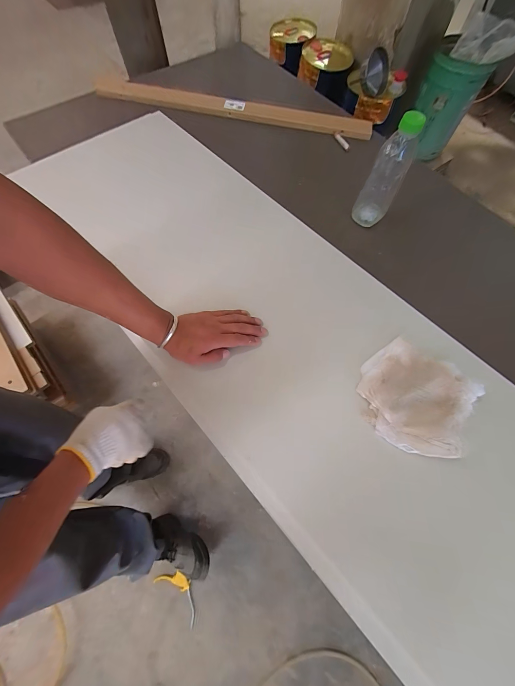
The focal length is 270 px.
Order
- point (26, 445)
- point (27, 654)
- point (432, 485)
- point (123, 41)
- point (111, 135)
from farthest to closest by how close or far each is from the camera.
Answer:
point (123, 41), point (27, 654), point (111, 135), point (26, 445), point (432, 485)

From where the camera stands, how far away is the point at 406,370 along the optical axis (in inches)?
17.91

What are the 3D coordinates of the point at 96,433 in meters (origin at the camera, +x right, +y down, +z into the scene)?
(-0.246, 0.138, 0.416)

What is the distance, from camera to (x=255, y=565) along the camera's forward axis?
903 mm

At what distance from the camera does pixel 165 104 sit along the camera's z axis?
78.7cm

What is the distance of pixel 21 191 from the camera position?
0.922 ft

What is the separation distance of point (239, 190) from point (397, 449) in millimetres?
646

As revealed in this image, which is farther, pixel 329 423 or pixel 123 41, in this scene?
pixel 123 41

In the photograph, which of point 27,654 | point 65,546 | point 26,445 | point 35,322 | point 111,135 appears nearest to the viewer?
point 26,445

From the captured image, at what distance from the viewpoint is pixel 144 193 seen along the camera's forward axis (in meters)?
0.774

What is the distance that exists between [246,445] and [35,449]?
401 mm

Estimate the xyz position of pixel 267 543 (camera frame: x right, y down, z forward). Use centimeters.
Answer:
(3.5, 67.9, 92.1)

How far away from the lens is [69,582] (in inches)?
20.64

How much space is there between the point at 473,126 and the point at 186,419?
97.57 inches

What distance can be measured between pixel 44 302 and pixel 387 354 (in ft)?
4.771

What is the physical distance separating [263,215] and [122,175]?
1.422ft

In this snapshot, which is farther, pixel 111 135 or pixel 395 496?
pixel 111 135

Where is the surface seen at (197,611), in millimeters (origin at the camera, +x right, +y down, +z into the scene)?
(-187, 842, 854)

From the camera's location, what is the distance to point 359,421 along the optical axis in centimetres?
43.4

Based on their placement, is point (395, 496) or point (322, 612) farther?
point (322, 612)

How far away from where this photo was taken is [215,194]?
69.7 cm

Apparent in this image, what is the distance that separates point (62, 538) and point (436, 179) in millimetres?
1322

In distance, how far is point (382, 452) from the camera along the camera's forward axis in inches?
16.26
